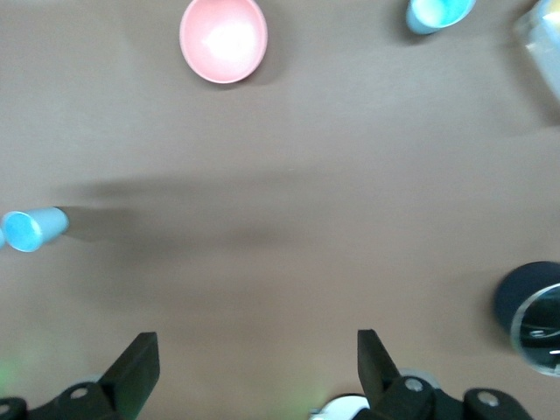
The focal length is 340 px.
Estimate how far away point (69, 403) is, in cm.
9.8
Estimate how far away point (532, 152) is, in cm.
54.3
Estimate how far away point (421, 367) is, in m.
0.669
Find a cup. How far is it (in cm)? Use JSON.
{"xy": [28, 229], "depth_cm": 62.3}
